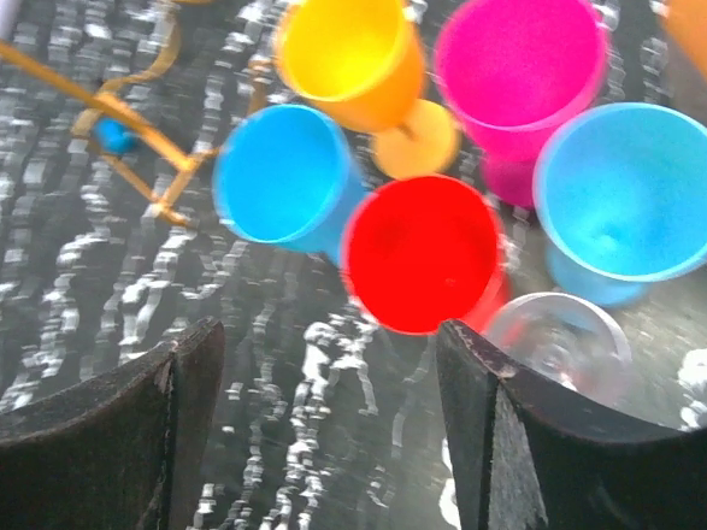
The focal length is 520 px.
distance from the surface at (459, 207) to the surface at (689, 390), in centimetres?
21.8 cm
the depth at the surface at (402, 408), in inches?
16.7 in
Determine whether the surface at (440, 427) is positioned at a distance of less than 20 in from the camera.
Yes
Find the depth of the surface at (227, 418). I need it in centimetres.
47.8 cm
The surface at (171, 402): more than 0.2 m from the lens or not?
No
